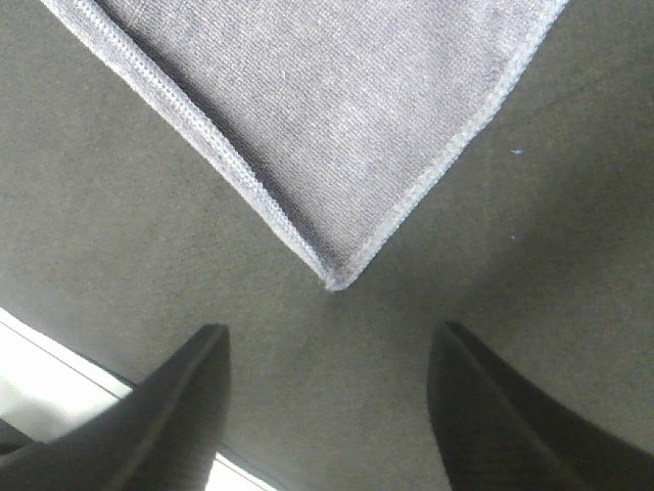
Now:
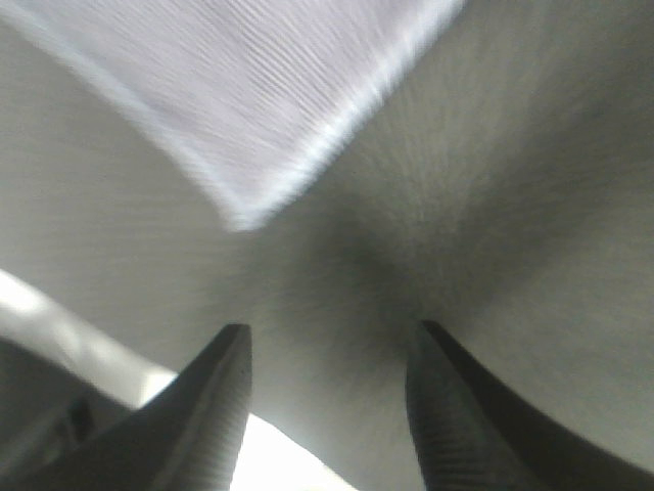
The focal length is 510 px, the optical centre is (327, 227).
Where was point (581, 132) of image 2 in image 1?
[529, 245]
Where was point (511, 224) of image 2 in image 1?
[488, 310]
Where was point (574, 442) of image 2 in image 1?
on the gripper
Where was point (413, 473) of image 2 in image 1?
out of view
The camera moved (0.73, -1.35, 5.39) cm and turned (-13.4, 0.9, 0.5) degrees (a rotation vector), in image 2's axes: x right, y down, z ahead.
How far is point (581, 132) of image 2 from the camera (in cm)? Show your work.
In image 1: (529, 245)
Lens distortion: small
With the camera's turn undone = (529, 245) rotated by (13.4, -0.9, -0.5) degrees = (523, 123)
Parallax in x = 523 - 581 = -58 px
Pixels from centre = 523 - 327 = 196 px
Depth = (focal length * move right - pixels from centre * move ahead) / parallax = (510 * 0.73 - 196 * 5.39) / (-58) = (372.3 - 1056.44) / (-58) = -684.14 / (-58) = 11.8 cm
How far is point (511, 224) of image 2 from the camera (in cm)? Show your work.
In image 1: (488, 310)
Lens distortion: small
With the camera's turn undone = (488, 310) rotated by (13.4, -0.9, -0.5) degrees = (478, 188)
Parallax in y = 188 - 224 = -36 px
Pixels from centre = 188 - 227 = -39 px
Depth = (focal length * move down - pixels from centre * move ahead) / parallax = (510 * (-1.35) - (-39) * 5.39) / (-36) = (-688.5 - (-210.21)) / (-36) = -478.29 / (-36) = 13.3 cm
